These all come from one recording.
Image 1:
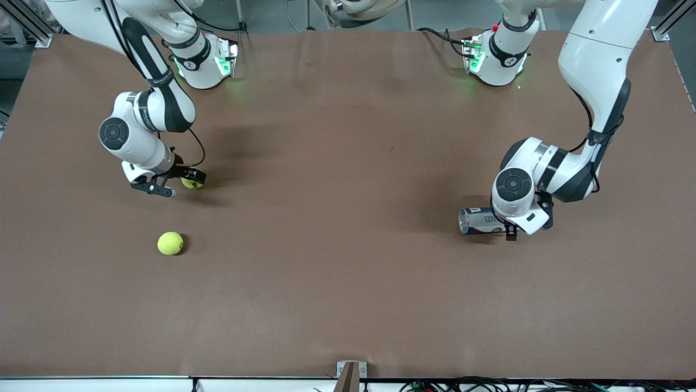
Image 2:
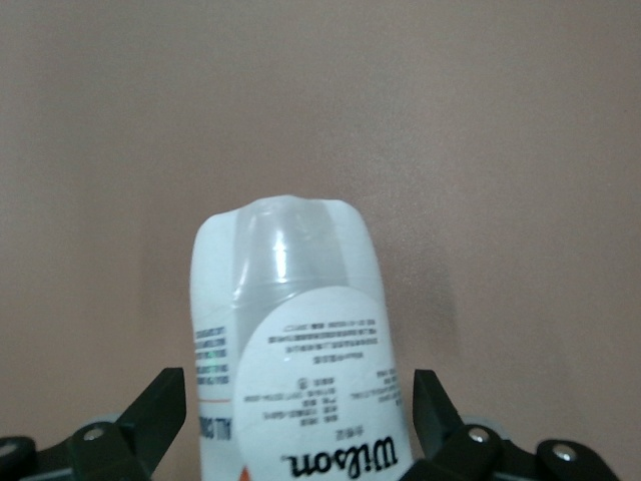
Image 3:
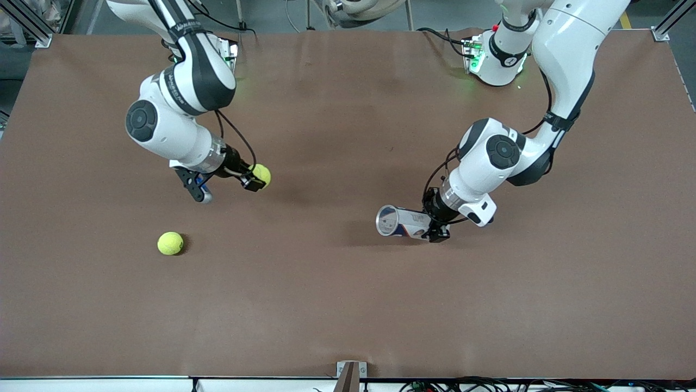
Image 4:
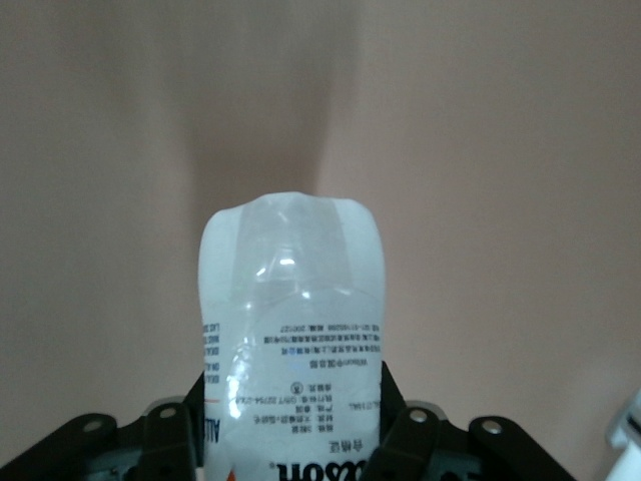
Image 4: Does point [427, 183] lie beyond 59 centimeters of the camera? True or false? False.
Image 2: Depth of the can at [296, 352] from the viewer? The can at [296, 352] sits about 11.3 centimeters away.
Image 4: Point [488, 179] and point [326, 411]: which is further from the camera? Point [488, 179], by depth.
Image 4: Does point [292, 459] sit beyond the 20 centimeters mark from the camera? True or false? False.
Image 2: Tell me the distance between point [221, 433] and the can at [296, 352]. Somewhere around 3.3 centimeters.
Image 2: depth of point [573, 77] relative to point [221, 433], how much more Roughly 8.9 centimeters.
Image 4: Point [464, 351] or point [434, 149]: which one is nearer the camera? That's point [434, 149].
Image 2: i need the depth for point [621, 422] Approximately 16.7 centimeters.
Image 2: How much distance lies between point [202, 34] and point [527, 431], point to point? About 27.6 centimeters.
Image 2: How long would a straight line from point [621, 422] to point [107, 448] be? roughly 19.8 centimeters
